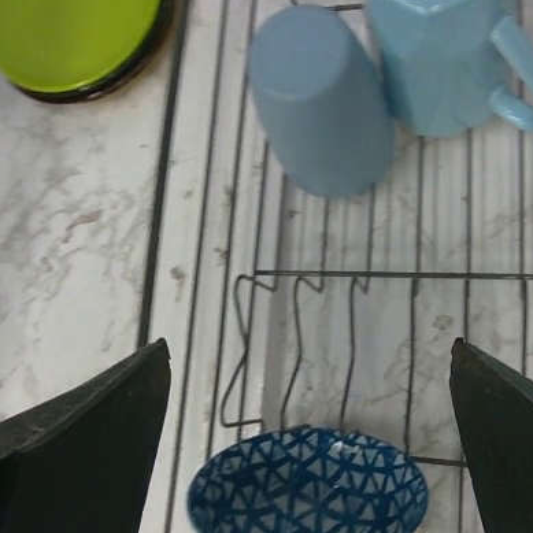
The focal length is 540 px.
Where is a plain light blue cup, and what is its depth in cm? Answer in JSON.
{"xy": [315, 88], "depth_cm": 25.0}
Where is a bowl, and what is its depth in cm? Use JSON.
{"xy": [307, 514], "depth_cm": 30.3}
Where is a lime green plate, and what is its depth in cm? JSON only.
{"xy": [66, 14], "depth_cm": 43.0}
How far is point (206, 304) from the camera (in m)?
0.382
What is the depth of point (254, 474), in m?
0.304
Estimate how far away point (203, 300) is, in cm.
38.4
